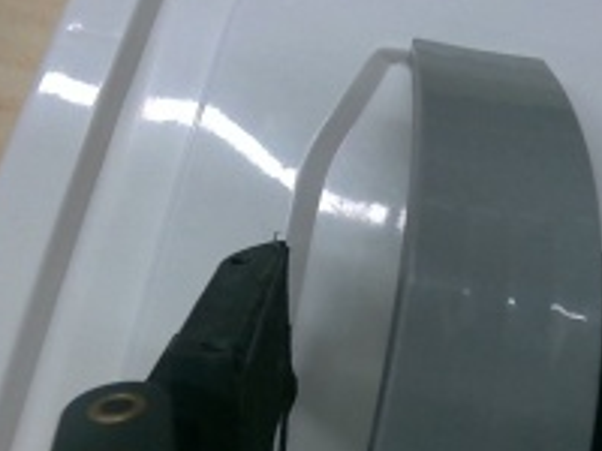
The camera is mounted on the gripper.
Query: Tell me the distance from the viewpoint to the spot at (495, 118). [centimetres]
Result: 9.2
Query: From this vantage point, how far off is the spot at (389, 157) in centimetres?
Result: 13.6
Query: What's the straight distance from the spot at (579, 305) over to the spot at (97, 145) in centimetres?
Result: 10.2
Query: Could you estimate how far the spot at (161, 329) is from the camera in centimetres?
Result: 12.8
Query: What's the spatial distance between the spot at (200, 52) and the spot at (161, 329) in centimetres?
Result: 6.3
